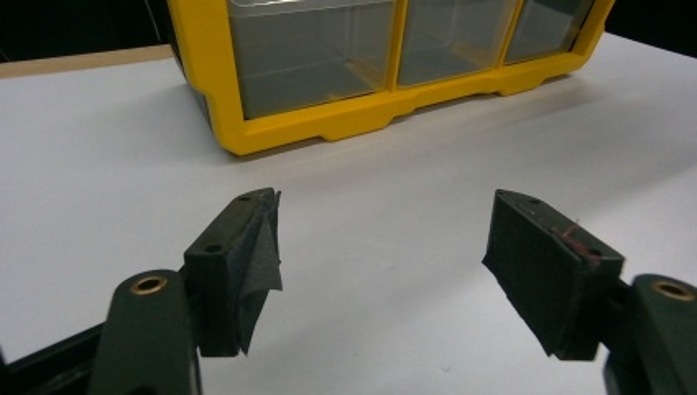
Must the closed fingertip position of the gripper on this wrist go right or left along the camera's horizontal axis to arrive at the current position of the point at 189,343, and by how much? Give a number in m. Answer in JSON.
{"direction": "left", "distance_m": 0.034}

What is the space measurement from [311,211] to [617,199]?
20.6 centimetres

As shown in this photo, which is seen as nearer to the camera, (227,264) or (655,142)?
(227,264)

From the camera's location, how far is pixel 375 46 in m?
0.252

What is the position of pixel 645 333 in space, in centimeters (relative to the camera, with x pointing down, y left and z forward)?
(2.2, -4.8, 5.7)

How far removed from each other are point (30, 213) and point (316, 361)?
181 mm

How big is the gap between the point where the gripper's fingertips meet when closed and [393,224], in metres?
0.096

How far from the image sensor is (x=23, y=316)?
152mm

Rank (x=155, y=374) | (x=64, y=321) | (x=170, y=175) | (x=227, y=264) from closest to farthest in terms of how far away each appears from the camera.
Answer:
(x=155, y=374) → (x=227, y=264) → (x=64, y=321) → (x=170, y=175)

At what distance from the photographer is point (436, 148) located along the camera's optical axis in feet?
0.894

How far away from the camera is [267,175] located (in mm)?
235

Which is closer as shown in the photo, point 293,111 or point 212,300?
point 212,300

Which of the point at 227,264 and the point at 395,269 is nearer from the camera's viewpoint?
the point at 227,264

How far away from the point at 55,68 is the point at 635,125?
0.560m

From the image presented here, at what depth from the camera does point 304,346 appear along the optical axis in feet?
0.493

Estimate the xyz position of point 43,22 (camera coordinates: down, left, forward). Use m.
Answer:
(-0.539, 0.938, 1.090)

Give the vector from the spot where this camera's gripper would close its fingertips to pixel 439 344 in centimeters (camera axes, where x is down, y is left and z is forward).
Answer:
(5.6, -3.0, 4.1)

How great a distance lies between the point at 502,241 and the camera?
9.7 cm

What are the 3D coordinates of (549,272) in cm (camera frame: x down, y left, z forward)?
(1.6, -4.4, 7.7)

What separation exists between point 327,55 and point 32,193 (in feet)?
0.650

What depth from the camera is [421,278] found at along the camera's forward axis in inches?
7.10

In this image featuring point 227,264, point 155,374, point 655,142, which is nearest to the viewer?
point 155,374

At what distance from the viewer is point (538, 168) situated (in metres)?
0.261

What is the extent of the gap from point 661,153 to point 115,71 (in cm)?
48.9

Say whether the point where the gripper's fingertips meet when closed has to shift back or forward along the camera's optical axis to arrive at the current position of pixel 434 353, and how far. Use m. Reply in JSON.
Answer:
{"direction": "forward", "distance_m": 0.038}

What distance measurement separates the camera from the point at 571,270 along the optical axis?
2.77 inches

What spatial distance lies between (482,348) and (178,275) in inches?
5.29
